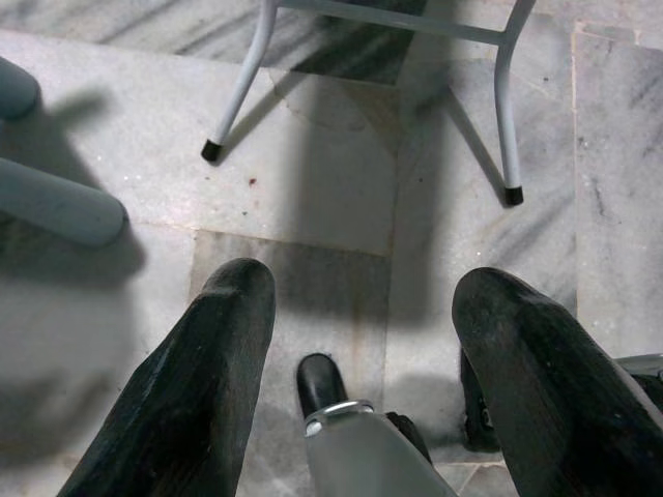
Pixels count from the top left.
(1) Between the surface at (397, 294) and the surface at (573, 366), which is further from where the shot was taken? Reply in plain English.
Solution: The surface at (397, 294) is deeper.
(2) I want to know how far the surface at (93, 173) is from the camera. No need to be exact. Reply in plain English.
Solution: Its depth is about 0.67 meters.
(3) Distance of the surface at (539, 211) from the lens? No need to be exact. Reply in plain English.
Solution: It's roughly 0.71 meters from the lens.
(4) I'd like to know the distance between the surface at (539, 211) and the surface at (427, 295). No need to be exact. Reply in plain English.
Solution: Close to 0.24 meters.
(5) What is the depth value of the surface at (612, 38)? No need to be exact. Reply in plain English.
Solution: It's 0.76 meters away.
